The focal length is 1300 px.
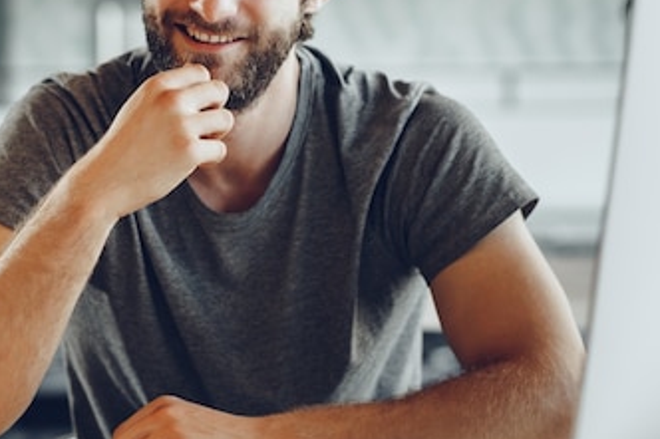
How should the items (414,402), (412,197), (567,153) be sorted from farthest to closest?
(567,153) > (412,197) > (414,402)

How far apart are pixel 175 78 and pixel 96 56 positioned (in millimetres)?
7890

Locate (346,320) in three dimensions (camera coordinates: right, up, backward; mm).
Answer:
(20, -119, -1529)

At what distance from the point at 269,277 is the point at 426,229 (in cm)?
20

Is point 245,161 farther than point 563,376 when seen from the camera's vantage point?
Yes

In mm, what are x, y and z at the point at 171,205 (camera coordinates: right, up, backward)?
(-189, 17, -1552)

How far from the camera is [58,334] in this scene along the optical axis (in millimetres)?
1339

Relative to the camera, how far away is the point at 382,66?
884 centimetres

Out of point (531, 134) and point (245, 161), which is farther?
point (531, 134)

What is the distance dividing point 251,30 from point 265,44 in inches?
0.9

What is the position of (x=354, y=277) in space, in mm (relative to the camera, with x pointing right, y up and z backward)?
(29, -67, -1521)

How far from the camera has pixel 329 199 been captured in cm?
156

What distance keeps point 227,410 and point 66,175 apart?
37 cm

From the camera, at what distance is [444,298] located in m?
1.49

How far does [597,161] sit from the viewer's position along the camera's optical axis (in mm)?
8258

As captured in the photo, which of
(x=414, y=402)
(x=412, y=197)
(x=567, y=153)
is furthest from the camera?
(x=567, y=153)

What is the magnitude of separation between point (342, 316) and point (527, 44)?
295 inches

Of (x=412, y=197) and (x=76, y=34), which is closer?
(x=412, y=197)

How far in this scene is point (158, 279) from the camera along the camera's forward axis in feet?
5.03

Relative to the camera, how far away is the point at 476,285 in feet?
4.74

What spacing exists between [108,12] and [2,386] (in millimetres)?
7912

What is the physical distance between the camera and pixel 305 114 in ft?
5.26

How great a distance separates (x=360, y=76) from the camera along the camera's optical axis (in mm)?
1676
